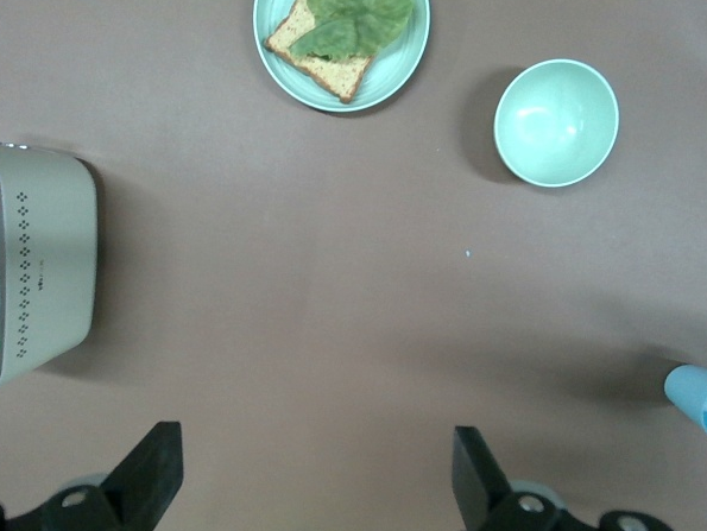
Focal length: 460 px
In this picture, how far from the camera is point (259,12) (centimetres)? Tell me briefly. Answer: 53.0 cm, roughly.
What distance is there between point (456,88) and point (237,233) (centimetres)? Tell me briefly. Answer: 32.3 cm
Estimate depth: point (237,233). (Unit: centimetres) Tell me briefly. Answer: The camera is 58.6 cm from point (237,233).
